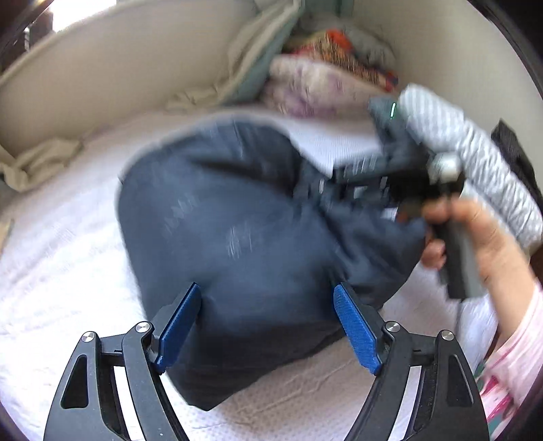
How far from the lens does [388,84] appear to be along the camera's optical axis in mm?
535

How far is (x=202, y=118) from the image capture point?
56.8cm

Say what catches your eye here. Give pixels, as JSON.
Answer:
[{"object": "white bed", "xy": [61, 265]}, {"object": "striped grey roll", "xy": [475, 153]}, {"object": "dark navy padded jacket", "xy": [238, 237]}, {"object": "cream sheet", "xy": [37, 163]}]

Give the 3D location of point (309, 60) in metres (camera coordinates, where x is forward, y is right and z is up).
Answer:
(0.464, 0.130, 0.510)

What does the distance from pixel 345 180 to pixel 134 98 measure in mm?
843

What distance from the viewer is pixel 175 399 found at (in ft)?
0.50

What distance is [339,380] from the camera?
172mm

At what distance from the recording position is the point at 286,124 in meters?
0.53

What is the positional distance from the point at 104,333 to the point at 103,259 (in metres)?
0.12

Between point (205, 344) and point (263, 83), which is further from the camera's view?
point (263, 83)

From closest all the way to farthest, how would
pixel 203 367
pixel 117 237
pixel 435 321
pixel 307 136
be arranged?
pixel 203 367
pixel 435 321
pixel 117 237
pixel 307 136

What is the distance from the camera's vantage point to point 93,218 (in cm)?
31.2

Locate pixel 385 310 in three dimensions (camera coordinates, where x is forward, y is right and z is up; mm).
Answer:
(224, 154, -103)

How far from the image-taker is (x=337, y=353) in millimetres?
193

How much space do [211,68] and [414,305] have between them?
0.98 metres

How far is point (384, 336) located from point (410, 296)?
0.23 m

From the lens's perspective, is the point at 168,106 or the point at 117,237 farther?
the point at 168,106

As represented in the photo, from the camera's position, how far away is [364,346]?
0.07 m
